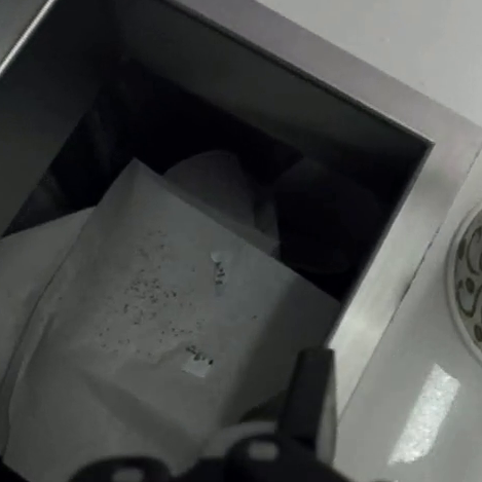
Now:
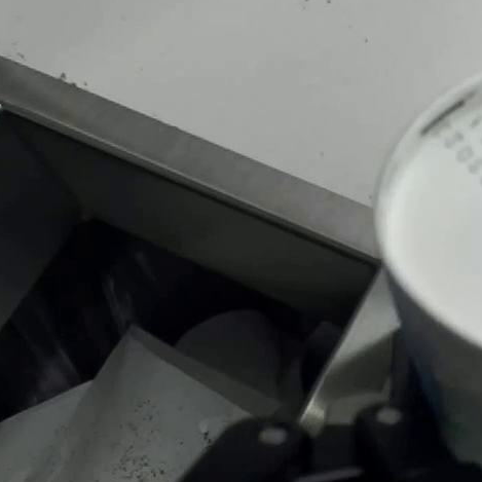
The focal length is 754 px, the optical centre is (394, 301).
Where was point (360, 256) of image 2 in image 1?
[412, 134]
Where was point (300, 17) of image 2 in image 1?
out of view
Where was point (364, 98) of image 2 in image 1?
out of view
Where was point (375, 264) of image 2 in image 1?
[427, 143]
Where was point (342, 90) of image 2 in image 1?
out of view
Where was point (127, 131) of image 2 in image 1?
out of view
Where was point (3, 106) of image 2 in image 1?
out of view
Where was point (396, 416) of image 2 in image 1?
on the gripper
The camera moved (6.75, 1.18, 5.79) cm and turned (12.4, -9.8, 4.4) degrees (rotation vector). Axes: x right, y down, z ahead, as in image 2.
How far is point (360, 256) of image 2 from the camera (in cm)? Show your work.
Match in image 1: (412, 134)
Lens distortion: small
Corrected for the turn = (412, 134) rotated by (-12.4, 9.8, -4.4) degrees = (535, 293)
Shift in x = 535 - 360 = 175 px
Pixels from centre = 535 - 394 = 141 px
Depth = (focal length · move right - pixels from centre · move ahead) / shift = (754 · 6.75 - 141 · 5.79) / 175 = (5089.5 - 816.39) / 175 = 4273.11 / 175 = 24.4 cm
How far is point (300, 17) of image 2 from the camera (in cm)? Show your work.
Match in image 1: out of view, so can't triangulate
Depth by eye ≈ 28.6 cm
